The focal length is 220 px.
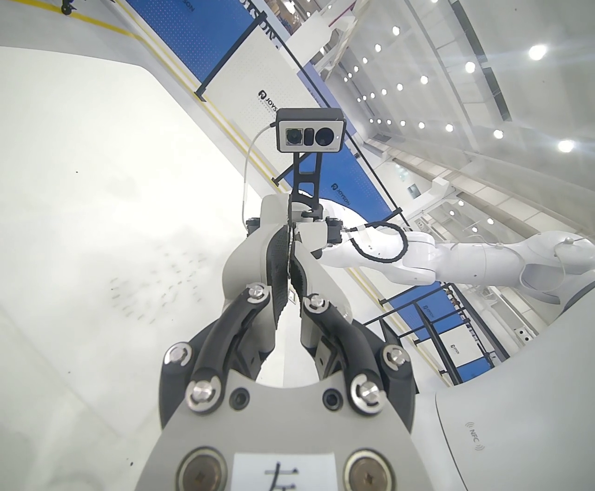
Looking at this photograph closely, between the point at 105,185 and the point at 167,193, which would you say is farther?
the point at 167,193

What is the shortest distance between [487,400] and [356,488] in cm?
44.1

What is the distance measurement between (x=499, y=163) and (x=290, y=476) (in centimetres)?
539.3

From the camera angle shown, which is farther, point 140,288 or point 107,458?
point 140,288

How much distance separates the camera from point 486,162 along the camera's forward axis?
3.923m

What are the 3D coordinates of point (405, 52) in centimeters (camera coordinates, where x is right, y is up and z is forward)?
(209.1, 350.3, 377.2)

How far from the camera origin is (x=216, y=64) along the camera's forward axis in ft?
7.565

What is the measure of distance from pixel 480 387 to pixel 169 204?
588mm

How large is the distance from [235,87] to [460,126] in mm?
4146

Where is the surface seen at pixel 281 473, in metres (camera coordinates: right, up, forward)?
(-0.002, -0.051, 0.047)

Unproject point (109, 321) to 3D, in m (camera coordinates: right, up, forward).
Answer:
(-0.168, -0.070, 0.199)

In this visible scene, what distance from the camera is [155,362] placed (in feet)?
0.704

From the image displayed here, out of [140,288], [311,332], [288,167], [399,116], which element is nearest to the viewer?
[311,332]

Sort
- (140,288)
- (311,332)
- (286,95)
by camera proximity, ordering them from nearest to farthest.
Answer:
(311,332), (140,288), (286,95)

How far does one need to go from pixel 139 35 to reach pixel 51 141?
10.446 ft

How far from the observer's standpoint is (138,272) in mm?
247

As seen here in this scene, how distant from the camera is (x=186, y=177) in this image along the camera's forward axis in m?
0.414

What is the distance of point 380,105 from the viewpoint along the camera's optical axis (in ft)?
17.272

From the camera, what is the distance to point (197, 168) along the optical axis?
46.7 cm

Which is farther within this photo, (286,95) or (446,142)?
(446,142)

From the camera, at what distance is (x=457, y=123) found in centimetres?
398.0

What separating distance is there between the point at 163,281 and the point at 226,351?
23.9cm

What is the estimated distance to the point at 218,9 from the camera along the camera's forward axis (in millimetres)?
2041
